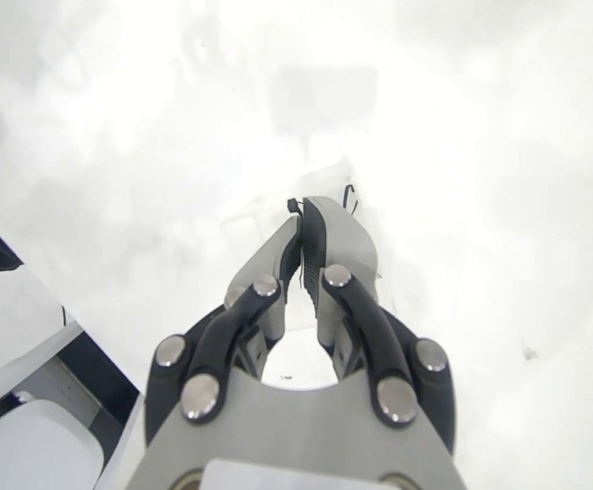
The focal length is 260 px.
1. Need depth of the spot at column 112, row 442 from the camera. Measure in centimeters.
57.9 centimeters
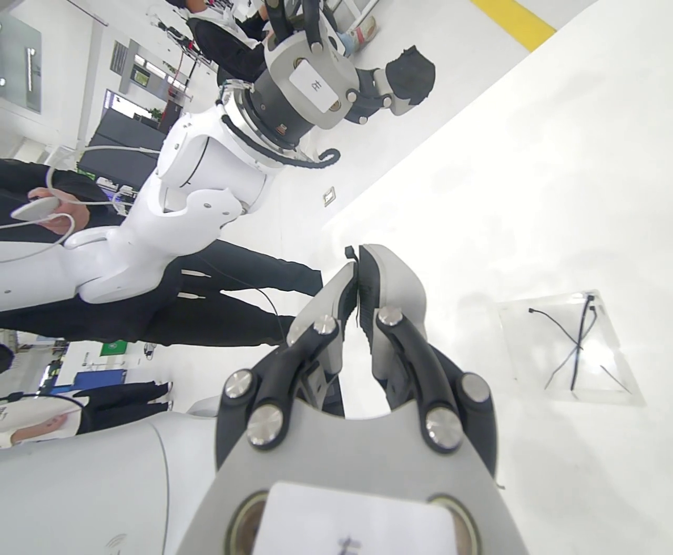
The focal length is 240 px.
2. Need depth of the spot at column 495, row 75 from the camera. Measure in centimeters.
109.9 centimeters
